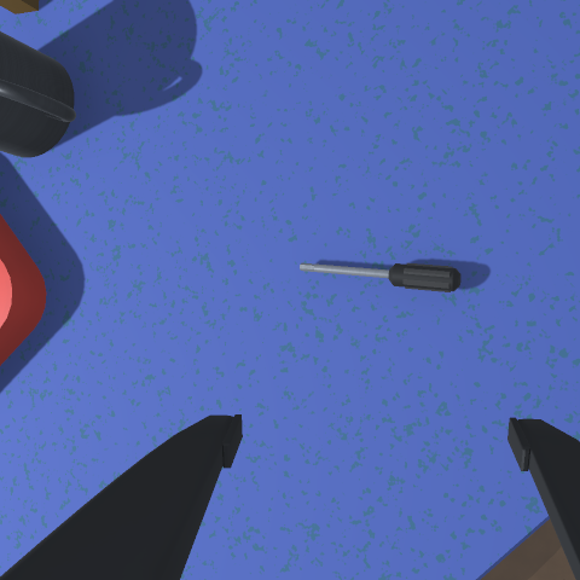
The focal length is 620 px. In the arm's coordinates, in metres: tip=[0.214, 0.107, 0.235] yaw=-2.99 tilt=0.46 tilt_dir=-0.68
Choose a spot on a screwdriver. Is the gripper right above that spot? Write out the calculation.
Screwdriver: pixel (401, 274)
Spot straight below the gripper: (478, 372)
Offset right in the image ≈ -0.043 m
Offset up in the image ≈ 0.057 m
Image right, in the arm's axes = (cos(yaw), sin(yaw)) = (cos(-2.99), sin(-2.99)) = (-0.989, -0.151)
Image up, in the arm's axes = (-sin(yaw), cos(yaw)) = (0.151, -0.989)
Move = offset right × image right + offset up × image up = -0.043 × (-0.989, -0.151) + 0.057 × (0.151, -0.989) = (0.051, -0.050) m
Goal = tip + move = (0.214, 0.107) + (0.051, -0.050) = (0.265, 0.057) m
Distance to move = √(0.051² + (-0.050)²) = 0.071 m
Lined up (within 0.02 m)? 0.071 ≥ 0.02, so no
